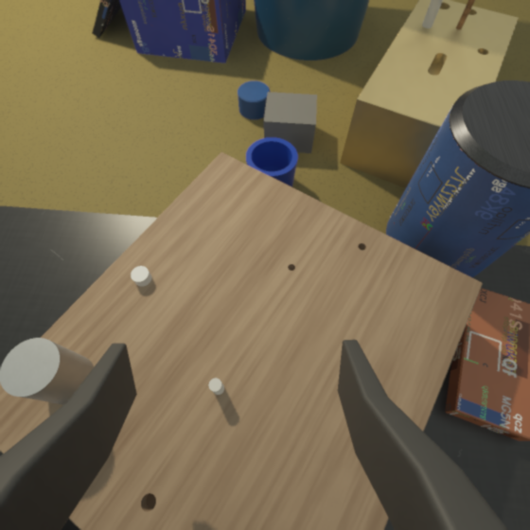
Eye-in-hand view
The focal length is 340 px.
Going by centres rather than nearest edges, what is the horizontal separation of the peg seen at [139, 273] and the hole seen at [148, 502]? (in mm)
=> 104 millimeters
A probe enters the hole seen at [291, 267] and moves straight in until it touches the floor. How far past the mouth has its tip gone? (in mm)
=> 5 millimeters
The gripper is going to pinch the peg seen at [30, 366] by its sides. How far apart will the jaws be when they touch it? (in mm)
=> 23 millimeters
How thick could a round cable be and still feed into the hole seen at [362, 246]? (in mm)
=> 5 millimeters
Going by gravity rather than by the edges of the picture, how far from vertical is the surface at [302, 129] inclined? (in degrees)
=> 0 deg
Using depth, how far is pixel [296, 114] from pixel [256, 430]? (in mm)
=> 238 millimeters
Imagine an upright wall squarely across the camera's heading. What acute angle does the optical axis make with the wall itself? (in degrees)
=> 27 deg
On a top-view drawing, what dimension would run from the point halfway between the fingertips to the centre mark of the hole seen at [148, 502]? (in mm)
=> 59 millimeters
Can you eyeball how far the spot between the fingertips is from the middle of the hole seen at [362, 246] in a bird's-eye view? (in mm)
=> 102 millimeters
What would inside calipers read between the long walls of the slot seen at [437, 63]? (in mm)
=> 9 millimeters
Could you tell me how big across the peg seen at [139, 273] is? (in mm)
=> 9 millimeters
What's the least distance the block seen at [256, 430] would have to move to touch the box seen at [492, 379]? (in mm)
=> 13 millimeters
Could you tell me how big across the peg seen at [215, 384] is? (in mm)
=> 6 millimeters
